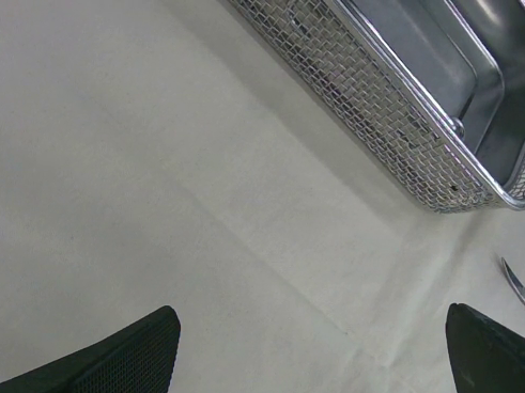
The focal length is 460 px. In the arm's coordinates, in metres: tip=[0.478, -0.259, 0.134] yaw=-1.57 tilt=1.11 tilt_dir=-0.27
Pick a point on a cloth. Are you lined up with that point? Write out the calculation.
Cloth: at (107, 173)
Where the gripper would land, going straight down: (212, 324)
Gap right in the picture ≈ -0.057 m
Gap up in the picture ≈ 0.072 m
Picture right, in the arm's axes = (cos(yaw), sin(yaw)) = (cos(-1.57), sin(-1.57)) = (0.001, -1.000)
Picture up, in the arm's axes = (-sin(yaw), cos(yaw)) = (1.000, 0.001)
Move = gap right × picture right + gap up × picture up = -0.057 × (0.001, -1.000) + 0.072 × (1.000, 0.001) = (0.072, 0.057) m
New position = tip + move = (0.478, -0.259) + (0.072, 0.057) = (0.550, -0.202) m
Distance to move = √(0.072² + 0.057²) = 0.092 m
Lined up (within 0.02 m)? 0.092 ≥ 0.02, so no
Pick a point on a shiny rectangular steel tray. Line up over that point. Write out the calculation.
Shiny rectangular steel tray: at (445, 75)
Where the gripper would land, going straight down: (212, 324)
Gap right in the picture ≈ 0.172 m
Gap up in the picture ≈ 0.191 m
Picture right, in the arm's axes = (cos(yaw), sin(yaw)) = (cos(-1.57), sin(-1.57)) = (0.001, -1.000)
Picture up, in the arm's axes = (-sin(yaw), cos(yaw)) = (1.000, 0.001)
Move = gap right × picture right + gap up × picture up = 0.172 × (0.001, -1.000) + 0.191 × (1.000, 0.001) = (0.191, -0.172) m
New position = tip + move = (0.478, -0.259) + (0.191, -0.172) = (0.669, -0.431) m
Distance to move = √(0.191² + (-0.172)²) = 0.257 m
Lined up before moving (within 0.02 m)? 0.257 ≥ 0.02, so no
